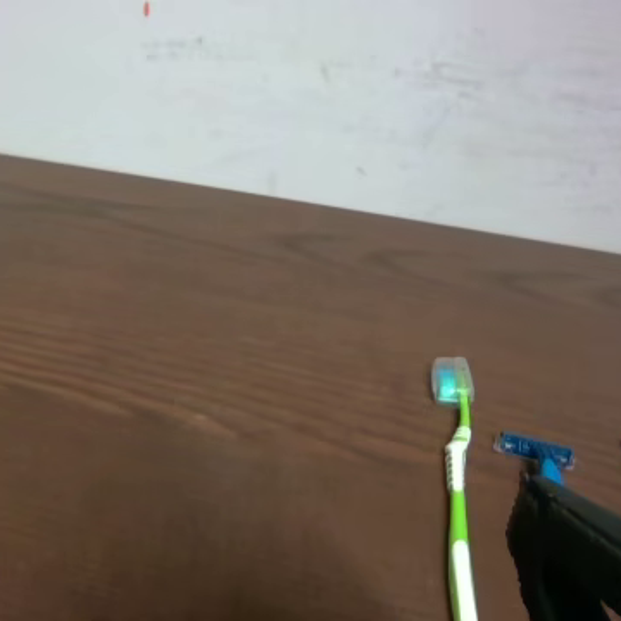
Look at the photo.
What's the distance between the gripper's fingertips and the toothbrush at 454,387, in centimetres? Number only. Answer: 29.6
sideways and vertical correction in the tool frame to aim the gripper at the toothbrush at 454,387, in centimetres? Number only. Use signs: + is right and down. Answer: (14.0, 12.7)
